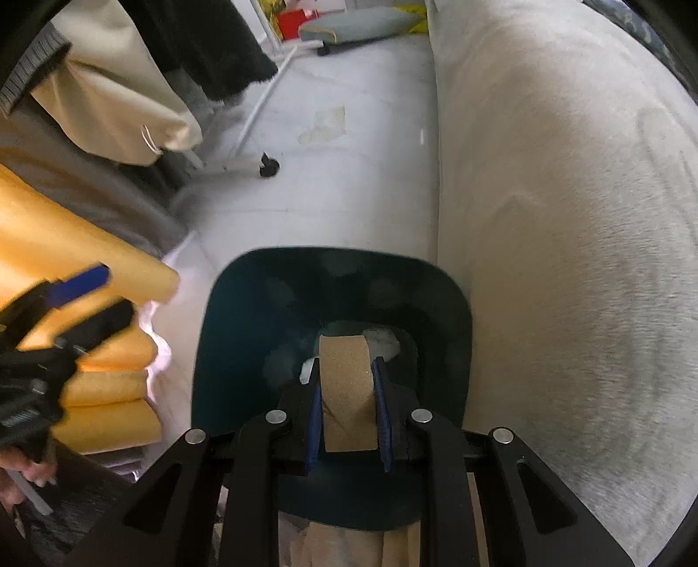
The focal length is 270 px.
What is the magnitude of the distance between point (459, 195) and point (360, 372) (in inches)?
8.30

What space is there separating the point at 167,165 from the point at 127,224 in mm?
200

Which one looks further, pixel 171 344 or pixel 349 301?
pixel 171 344

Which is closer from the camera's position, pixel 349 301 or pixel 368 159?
pixel 349 301

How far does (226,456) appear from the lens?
0.202ft

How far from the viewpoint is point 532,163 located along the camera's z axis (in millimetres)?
107

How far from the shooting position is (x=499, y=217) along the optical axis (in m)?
0.14

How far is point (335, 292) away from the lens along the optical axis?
0.31 meters

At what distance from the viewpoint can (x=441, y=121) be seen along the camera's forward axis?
420mm

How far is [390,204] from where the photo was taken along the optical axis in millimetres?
521

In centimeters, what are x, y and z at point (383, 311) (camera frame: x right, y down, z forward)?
(4.5, 3.7, 35.1)

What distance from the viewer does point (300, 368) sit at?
41.2 centimetres

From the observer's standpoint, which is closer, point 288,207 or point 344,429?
point 344,429

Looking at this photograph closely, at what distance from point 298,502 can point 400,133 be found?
70.3 cm

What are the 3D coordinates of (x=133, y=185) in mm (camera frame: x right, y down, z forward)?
(-434, -203, 388)

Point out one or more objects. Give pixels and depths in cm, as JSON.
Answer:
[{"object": "bin", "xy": [244, 350], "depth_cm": 26.6}, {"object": "cardboard tube", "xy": [346, 394], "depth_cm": 9.6}]

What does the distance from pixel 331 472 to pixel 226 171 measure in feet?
2.37

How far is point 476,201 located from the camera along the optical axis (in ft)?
0.60
